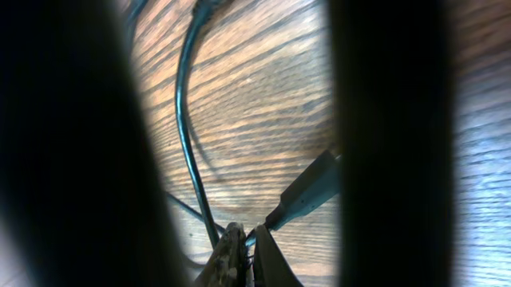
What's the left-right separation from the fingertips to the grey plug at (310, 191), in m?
0.025 m to the right

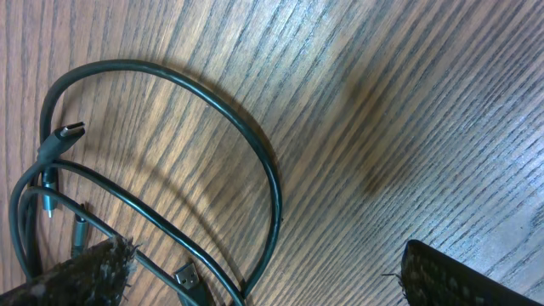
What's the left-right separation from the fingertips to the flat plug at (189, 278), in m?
0.048 m to the left

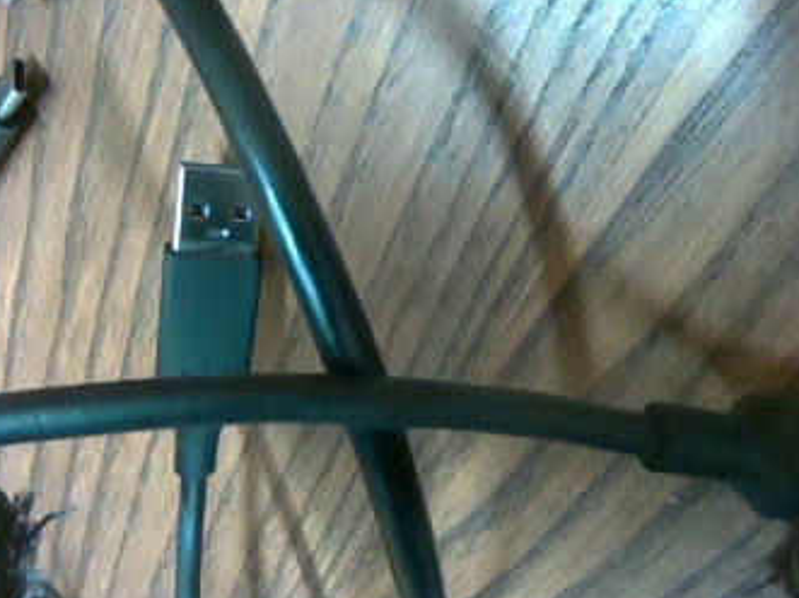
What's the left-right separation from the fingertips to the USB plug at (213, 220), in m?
0.031 m to the left

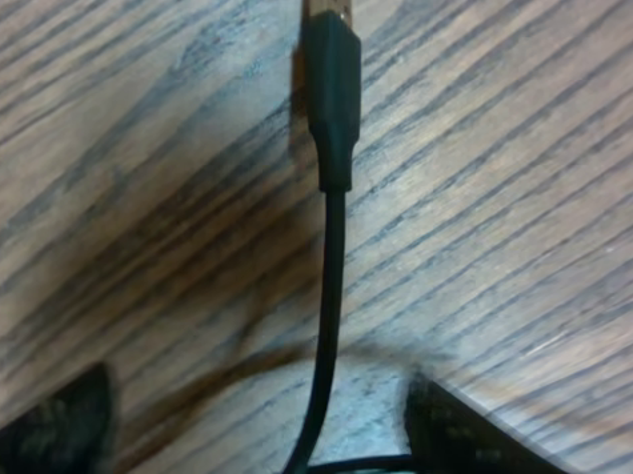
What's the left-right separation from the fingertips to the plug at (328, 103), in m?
0.014 m to the right

